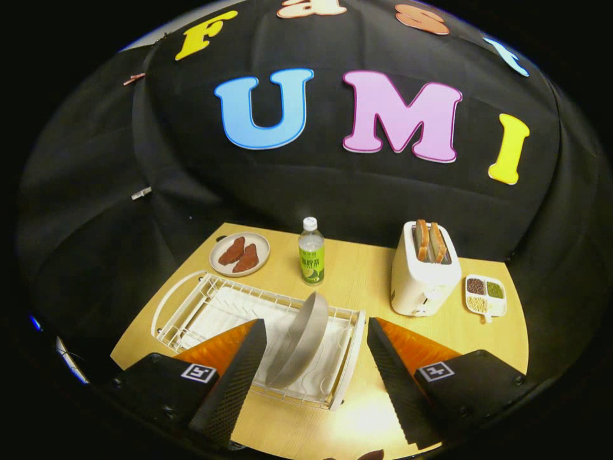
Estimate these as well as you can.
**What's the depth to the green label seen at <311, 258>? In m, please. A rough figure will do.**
~0.46 m

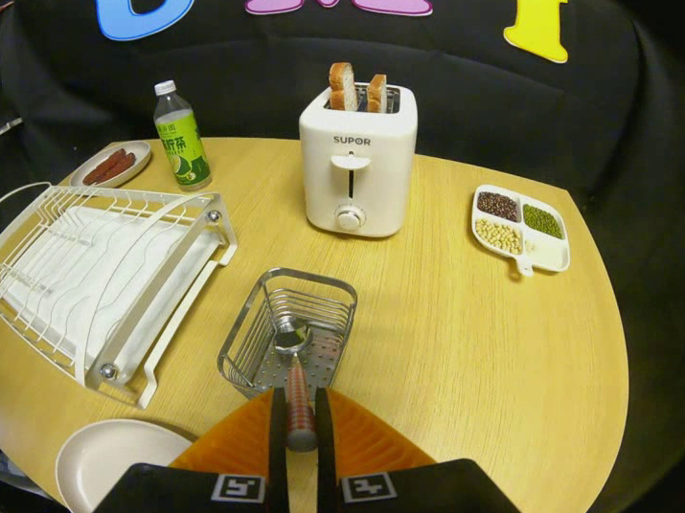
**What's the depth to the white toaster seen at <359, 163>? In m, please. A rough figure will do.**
~0.29 m

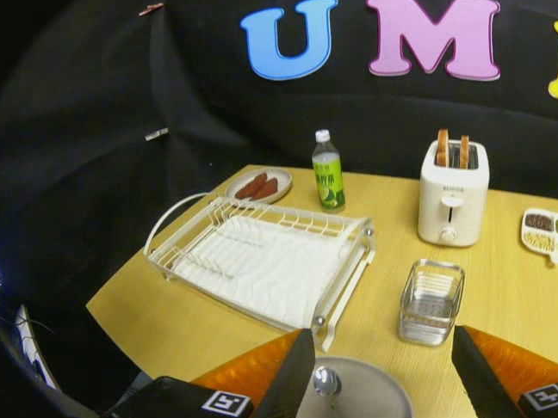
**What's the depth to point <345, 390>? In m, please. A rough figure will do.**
~0.28 m

